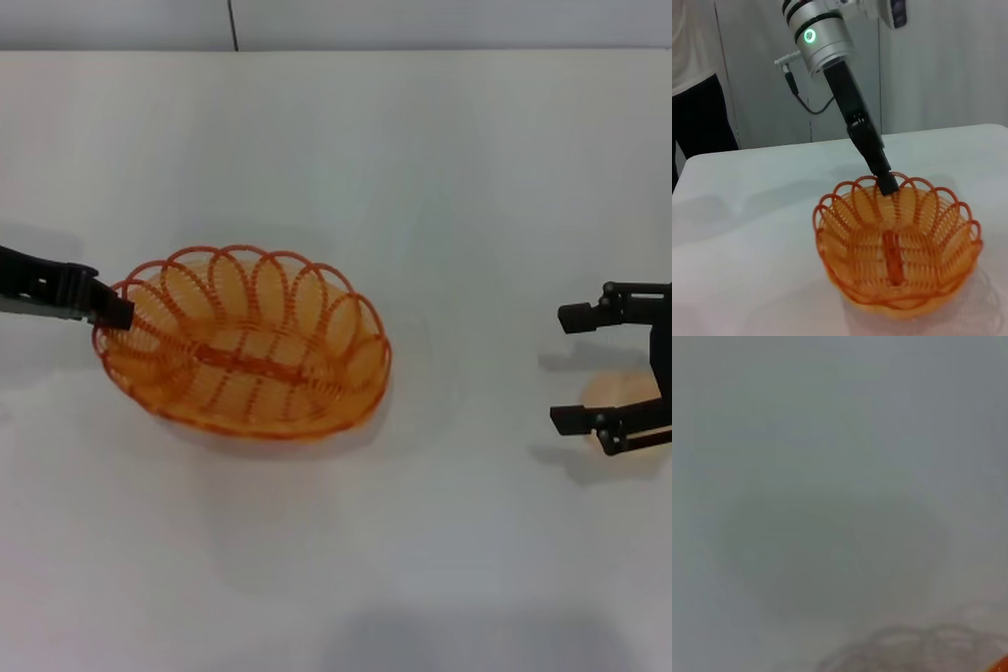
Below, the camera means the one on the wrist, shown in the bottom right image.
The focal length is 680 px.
In three-dimensional space, how far apart are the table at (743, 477) and the surface at (749, 578) in cm?
=> 4.4 centimeters
What is the distance between the camera and the surface at (901, 540) in cm?
=> 31.1 centimeters
The surface at (736, 647) and the surface at (901, 540): distance in cm?
=> 9.9 centimeters
Where along the depth axis is the surface at (938, 410), counting from the camera in cm?
=> 36.6 centimeters
Next: the surface at (1003, 628) or the surface at (749, 578), which is closer to the camera?
=> The surface at (749, 578)
Give me the range from the camera to the table at (743, 477). Give it in cm.
=> 27.8 centimeters
